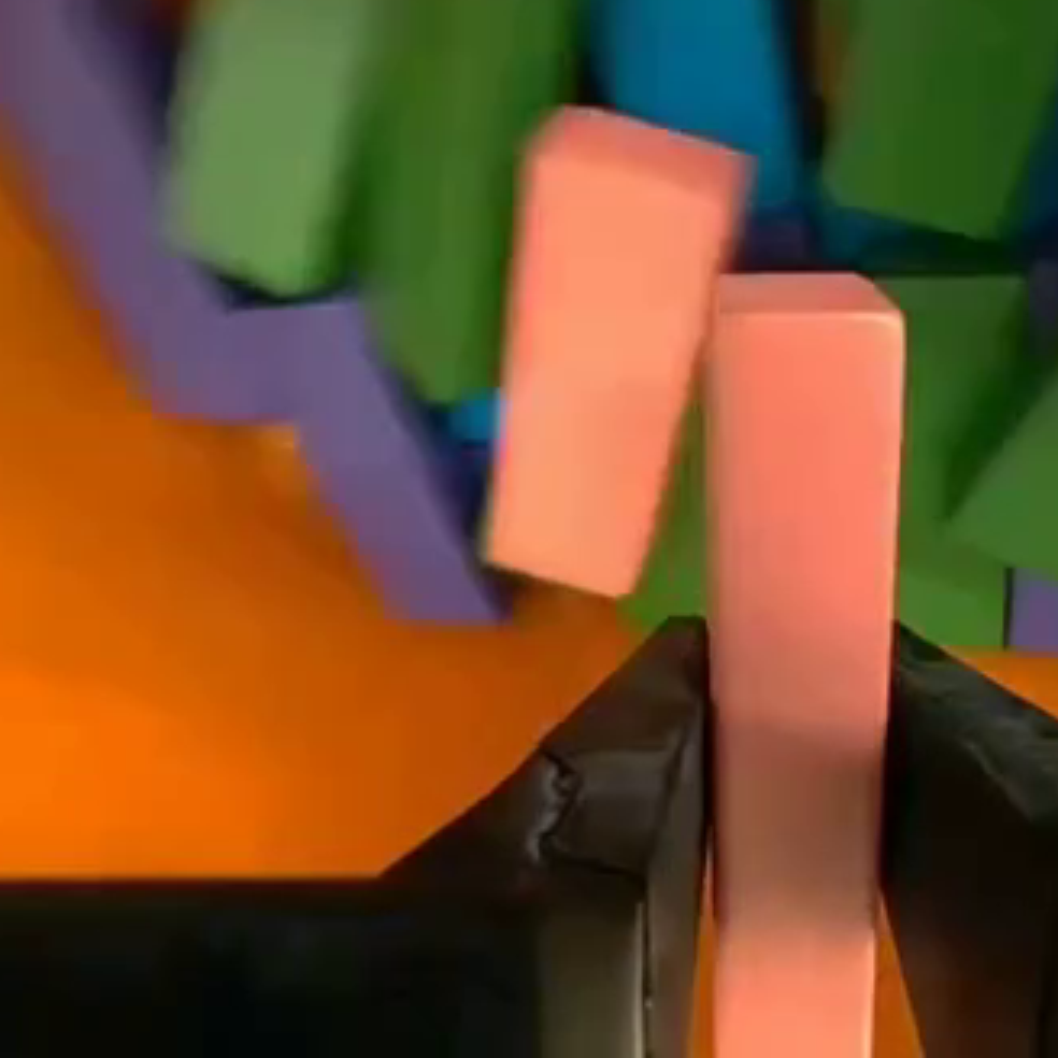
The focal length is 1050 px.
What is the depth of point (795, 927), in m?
0.094
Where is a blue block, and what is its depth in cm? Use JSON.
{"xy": [691, 53], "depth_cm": 11.9}
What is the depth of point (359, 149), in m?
0.140
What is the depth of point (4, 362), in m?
0.175
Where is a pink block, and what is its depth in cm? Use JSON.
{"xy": [637, 188], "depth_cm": 11.8}
